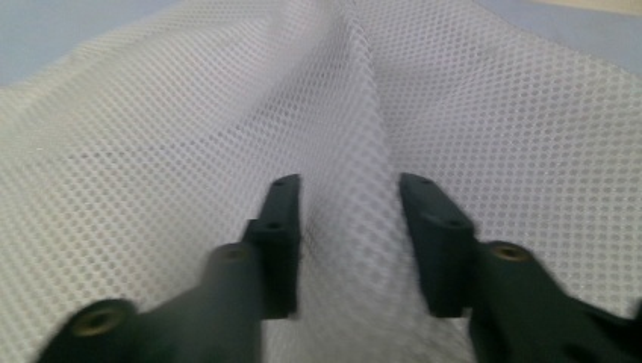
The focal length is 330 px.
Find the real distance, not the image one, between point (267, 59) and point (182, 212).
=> The distance is about 9.8 cm.
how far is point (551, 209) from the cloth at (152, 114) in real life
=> Best guess: 19.9 cm.
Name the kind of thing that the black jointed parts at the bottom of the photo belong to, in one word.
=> gripper
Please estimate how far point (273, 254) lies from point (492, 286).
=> About 4.7 cm.
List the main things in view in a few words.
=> White mesh fabric, black gripper fingers, blue-grey surface
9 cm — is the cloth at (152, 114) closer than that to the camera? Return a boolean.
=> false
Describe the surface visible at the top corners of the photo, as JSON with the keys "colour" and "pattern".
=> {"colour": "blue-grey", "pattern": "plain"}
